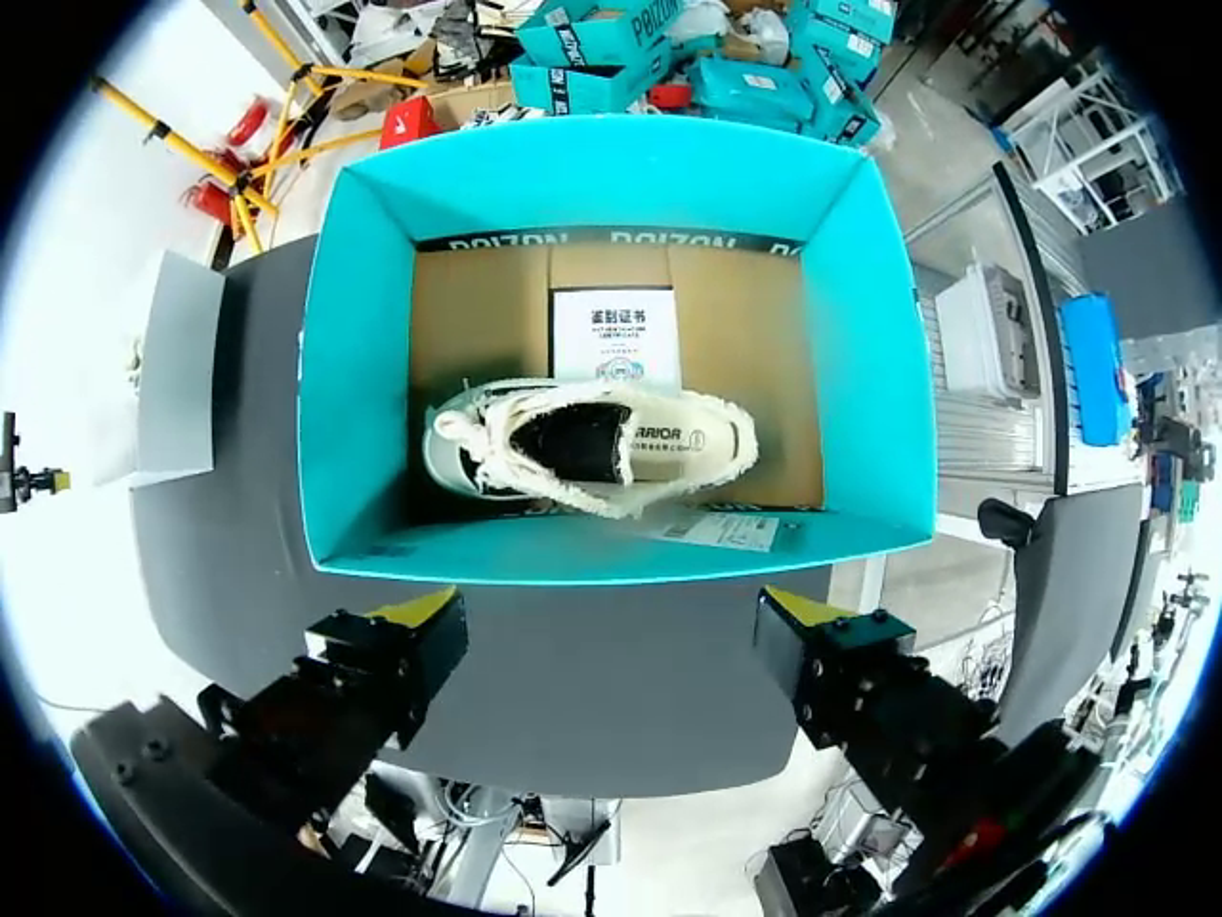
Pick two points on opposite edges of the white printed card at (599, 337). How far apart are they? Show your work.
Real size: about 11.1 cm
Edges: (552, 337), (676, 337)
Size in the image = 676 - 552 = 124 px
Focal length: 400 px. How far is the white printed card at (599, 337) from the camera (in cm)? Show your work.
Depth = focal length * real size / size in the image = 400 * 11.1 / 124 = 35.8 cm
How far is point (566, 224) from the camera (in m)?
0.317
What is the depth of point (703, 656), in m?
0.352
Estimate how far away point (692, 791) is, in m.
0.356
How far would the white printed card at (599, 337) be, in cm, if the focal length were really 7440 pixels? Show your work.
Depth = focal length * real size / size in the image = 7440 * 11.1 / 124 = 666.0 cm
